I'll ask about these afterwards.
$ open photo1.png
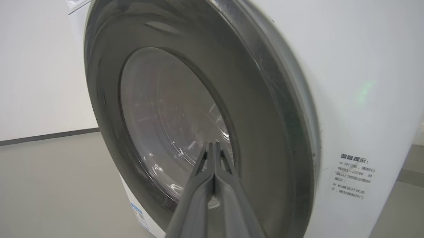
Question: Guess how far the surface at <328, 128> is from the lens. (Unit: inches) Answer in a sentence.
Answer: Its depth is about 6.6in.

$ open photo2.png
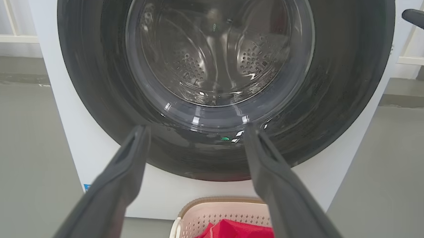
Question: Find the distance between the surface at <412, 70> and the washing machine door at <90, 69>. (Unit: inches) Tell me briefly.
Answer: Best guess: 67.6in.

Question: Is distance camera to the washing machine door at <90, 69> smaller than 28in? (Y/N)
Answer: Y

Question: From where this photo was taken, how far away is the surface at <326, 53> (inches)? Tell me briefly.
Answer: 13.6in from the camera.

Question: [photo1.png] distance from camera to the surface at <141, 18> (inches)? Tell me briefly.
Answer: Estimated at 7.9in.

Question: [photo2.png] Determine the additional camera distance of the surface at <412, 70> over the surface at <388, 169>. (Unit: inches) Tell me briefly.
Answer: Estimated 21.6in.

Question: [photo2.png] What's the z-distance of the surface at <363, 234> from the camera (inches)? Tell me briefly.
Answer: Roughly 25.0in from the viewpoint.

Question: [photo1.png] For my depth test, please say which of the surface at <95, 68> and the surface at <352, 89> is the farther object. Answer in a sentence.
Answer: I think the surface at <95, 68>.

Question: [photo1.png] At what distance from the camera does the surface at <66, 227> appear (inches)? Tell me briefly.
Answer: 26.5in.

